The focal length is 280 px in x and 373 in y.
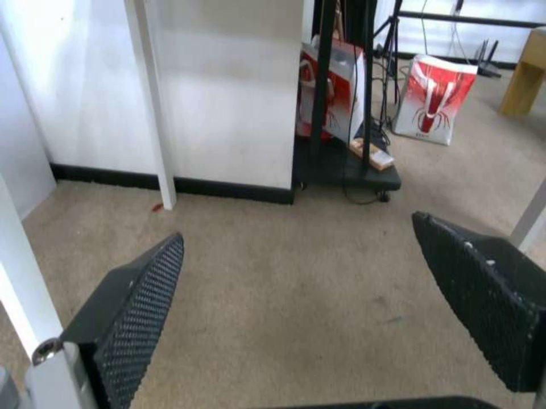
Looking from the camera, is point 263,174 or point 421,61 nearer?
point 263,174

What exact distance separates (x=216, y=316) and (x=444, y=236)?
26.38 inches

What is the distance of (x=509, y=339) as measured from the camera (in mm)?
72

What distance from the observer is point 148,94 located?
779 millimetres

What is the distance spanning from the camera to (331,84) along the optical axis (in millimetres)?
1024

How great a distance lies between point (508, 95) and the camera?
1.842 m

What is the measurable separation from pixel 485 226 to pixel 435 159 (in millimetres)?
416

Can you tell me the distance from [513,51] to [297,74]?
2.928m

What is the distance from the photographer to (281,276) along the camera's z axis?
2.640 ft

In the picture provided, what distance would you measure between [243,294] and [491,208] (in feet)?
3.439

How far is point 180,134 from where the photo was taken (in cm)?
93.8

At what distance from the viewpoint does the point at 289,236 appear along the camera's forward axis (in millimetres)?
921

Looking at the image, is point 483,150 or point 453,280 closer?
point 453,280

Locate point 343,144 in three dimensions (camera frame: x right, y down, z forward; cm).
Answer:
(30.2, -22.2, 119.8)

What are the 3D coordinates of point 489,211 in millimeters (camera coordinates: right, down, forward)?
(866, -6, 1101)

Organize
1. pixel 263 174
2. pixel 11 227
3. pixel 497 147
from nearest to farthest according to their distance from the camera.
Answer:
pixel 11 227
pixel 263 174
pixel 497 147

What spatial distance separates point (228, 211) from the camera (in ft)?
3.236

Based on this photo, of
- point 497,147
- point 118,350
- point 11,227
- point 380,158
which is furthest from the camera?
point 497,147

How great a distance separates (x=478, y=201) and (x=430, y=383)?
30.89 inches

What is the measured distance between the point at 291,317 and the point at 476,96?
2.242 metres

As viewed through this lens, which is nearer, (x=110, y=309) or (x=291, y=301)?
(x=110, y=309)

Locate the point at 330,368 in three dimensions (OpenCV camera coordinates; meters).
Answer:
(0.129, 0.271, 0.634)

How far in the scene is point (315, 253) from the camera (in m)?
0.877
